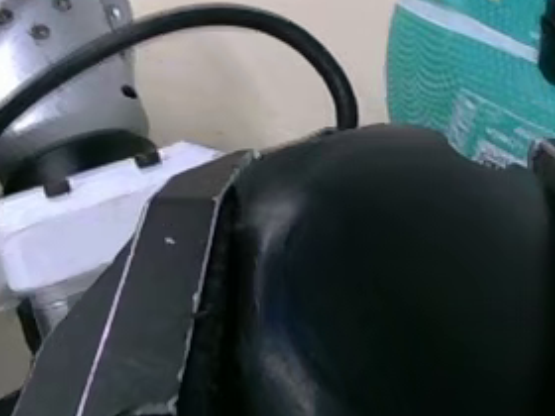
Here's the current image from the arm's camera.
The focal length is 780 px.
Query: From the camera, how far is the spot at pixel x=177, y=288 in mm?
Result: 68 mm.
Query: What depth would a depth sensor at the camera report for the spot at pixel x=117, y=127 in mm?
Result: 233 mm.
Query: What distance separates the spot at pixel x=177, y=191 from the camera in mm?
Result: 80 mm.
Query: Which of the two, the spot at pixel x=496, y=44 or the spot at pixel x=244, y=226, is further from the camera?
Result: The spot at pixel x=496, y=44.
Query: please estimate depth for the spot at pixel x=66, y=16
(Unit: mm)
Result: 237 mm.
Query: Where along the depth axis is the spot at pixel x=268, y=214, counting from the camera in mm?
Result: 76 mm.
